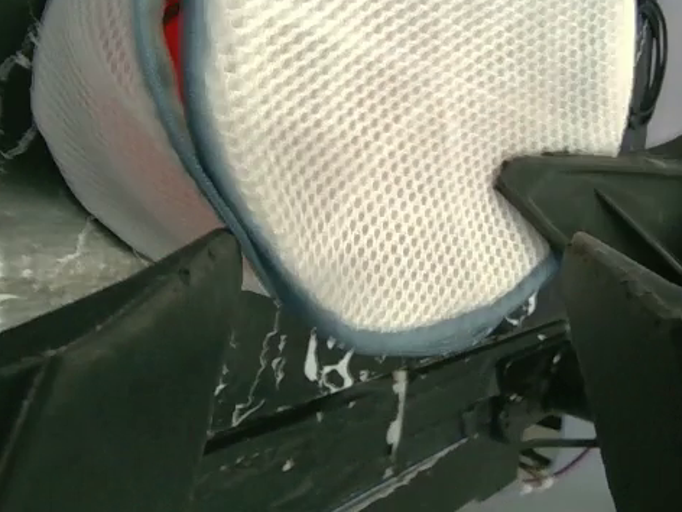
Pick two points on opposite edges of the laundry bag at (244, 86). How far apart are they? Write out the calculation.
Real size ≈ 20.9 cm
Opposite edges: (33, 86), (630, 86)
Size in pixels = 630 - 33 = 597 px
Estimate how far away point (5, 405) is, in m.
0.064
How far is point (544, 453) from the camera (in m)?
0.578
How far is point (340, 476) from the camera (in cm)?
37.6
